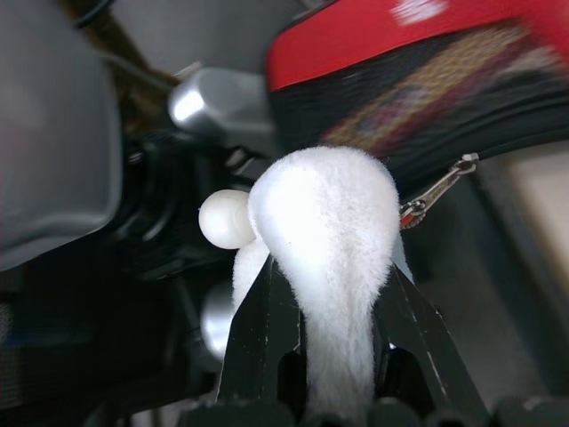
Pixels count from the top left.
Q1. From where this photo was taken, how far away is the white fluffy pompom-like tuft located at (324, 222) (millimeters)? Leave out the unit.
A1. 69

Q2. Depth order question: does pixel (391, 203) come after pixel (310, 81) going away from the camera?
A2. No.

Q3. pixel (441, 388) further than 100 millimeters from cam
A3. No.

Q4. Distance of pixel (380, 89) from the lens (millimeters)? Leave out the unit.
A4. 175

